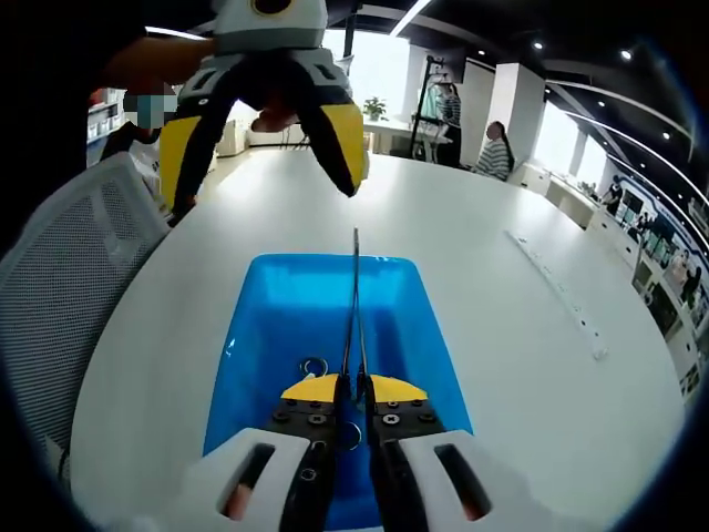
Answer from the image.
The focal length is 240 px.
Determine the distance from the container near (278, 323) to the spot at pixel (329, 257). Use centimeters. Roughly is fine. Approximately 7 centimeters.
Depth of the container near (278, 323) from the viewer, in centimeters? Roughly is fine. Its depth is about 18 centimeters.
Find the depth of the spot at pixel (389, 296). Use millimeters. Close to 191 millimeters.
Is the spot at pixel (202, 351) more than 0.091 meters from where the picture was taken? Yes.
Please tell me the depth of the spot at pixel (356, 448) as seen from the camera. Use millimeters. The spot at pixel (356, 448) sits about 113 millimeters away.
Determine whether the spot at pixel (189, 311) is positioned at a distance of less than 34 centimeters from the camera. Yes.
